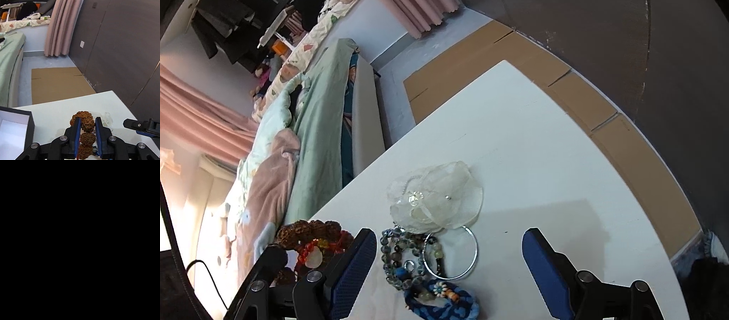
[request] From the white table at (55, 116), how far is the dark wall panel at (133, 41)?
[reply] around 73.2 cm
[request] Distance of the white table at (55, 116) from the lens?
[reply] around 24.2 cm
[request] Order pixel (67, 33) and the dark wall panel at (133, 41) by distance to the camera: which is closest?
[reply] the dark wall panel at (133, 41)
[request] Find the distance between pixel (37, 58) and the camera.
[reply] around 149.9 cm
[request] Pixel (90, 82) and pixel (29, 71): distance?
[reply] around 81.3 cm
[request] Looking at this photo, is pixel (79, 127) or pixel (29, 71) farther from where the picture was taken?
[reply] pixel (29, 71)
